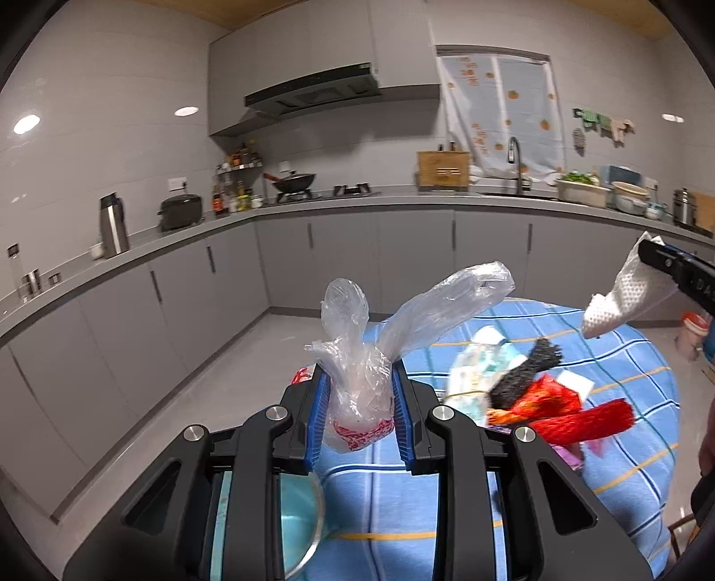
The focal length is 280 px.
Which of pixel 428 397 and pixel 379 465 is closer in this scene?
pixel 428 397

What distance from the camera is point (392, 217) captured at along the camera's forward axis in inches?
56.75

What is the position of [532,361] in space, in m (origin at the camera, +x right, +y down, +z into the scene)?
(0.221, 0.085, 0.291)

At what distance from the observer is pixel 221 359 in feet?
4.842

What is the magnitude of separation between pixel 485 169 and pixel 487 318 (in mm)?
1604

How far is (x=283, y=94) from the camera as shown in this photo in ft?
4.533

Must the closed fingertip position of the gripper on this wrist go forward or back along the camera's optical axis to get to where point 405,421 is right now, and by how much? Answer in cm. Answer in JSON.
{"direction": "back", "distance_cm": 5.3}

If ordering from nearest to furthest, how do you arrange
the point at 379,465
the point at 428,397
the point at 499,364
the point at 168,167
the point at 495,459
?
the point at 495,459
the point at 428,397
the point at 379,465
the point at 499,364
the point at 168,167

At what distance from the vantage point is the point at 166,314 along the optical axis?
3.541ft

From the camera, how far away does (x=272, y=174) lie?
209.6cm

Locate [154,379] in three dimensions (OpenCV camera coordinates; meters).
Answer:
(-0.958, 0.403, 0.996)

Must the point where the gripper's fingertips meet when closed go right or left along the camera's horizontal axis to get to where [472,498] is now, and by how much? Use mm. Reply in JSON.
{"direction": "right", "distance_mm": 25}

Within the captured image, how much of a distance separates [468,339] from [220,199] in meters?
2.156

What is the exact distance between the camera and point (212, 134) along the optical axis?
1.737 metres

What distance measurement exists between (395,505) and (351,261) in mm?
1472

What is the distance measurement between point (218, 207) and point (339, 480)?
2224 millimetres

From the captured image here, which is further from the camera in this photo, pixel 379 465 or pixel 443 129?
pixel 443 129

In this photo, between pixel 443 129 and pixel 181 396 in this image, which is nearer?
pixel 181 396

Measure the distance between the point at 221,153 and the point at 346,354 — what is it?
2.491m

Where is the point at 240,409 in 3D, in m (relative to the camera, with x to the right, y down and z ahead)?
(-0.541, 0.530, 1.113)

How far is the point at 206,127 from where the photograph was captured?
1697 millimetres

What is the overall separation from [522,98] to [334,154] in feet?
5.111

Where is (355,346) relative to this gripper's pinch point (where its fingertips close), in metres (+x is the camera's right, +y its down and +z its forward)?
(-0.001, -0.015, -0.026)

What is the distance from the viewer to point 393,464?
0.806 ft

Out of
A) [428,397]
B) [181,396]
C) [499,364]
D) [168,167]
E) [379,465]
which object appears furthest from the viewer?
[168,167]

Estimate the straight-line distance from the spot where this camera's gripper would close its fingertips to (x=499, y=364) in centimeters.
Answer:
25.2

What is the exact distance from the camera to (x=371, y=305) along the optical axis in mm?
1698
